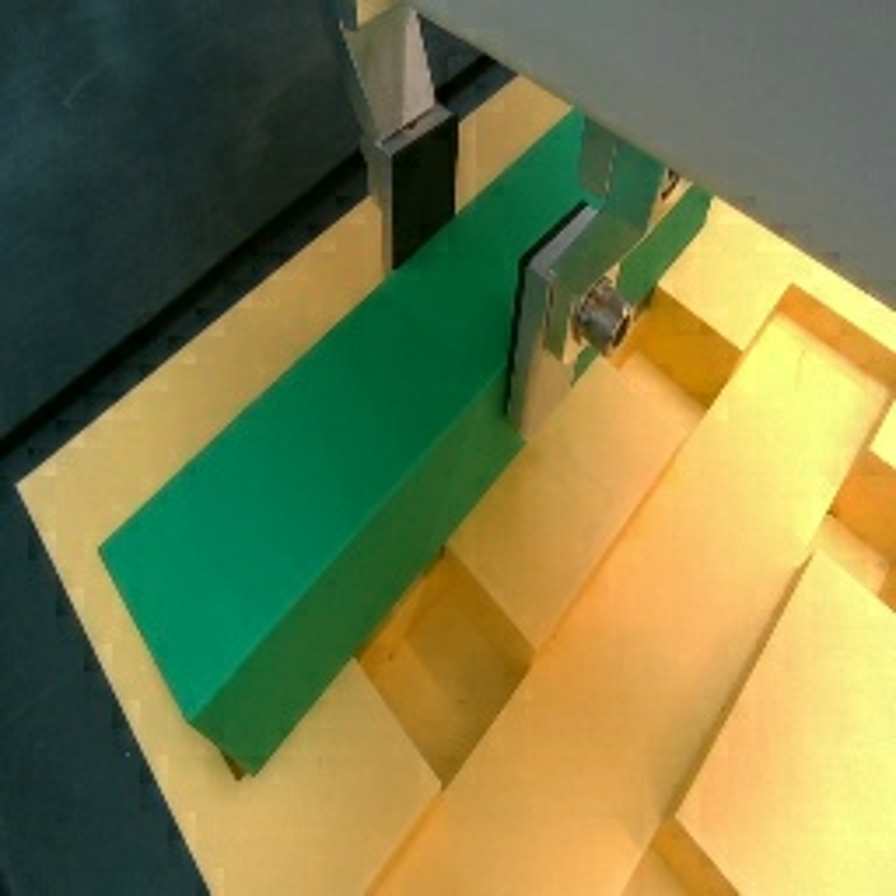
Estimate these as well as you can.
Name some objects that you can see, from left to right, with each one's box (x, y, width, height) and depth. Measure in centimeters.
1. yellow wooden board: [21, 80, 546, 816], 12.6 cm
2. yellow wooden board: [378, 318, 508, 578], 13.2 cm
3. yellow wooden board: [448, 360, 252, 291], 15.0 cm
4. yellow wooden board: [662, 203, 136, 151], 18.8 cm
5. yellow wooden board: [676, 556, 220, 340], 12.1 cm

